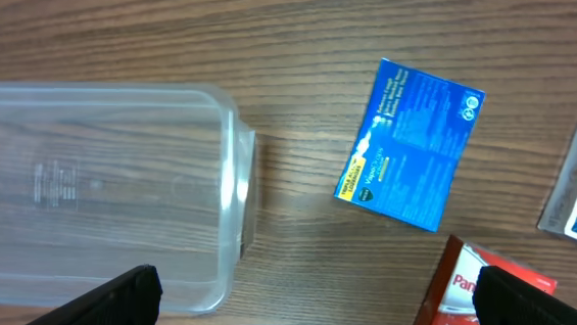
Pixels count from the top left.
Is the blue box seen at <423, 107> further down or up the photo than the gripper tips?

The blue box seen at <423, 107> is further up in the photo.

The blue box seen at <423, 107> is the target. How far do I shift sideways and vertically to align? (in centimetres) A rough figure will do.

Just 8 centimeters right and 1 centimeter up.

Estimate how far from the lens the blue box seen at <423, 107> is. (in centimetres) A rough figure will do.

I'd estimate 25 centimeters.

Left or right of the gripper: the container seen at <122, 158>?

Hmm, left.

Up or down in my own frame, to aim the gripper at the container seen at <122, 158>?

Move the gripper down.

